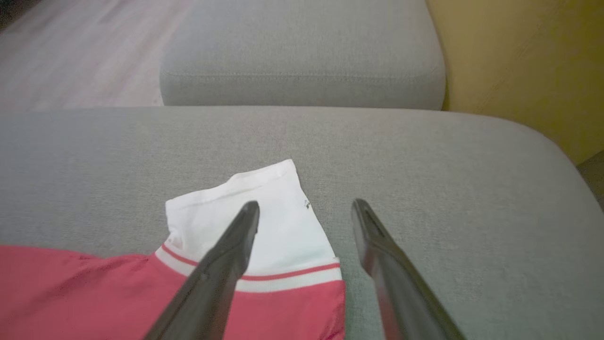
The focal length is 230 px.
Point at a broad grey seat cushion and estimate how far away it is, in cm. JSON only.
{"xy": [261, 52], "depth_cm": 40.9}
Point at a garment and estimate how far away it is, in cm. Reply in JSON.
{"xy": [76, 295], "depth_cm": 18.8}
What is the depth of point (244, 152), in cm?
26.2
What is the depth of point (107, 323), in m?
0.176
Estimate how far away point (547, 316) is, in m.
0.170
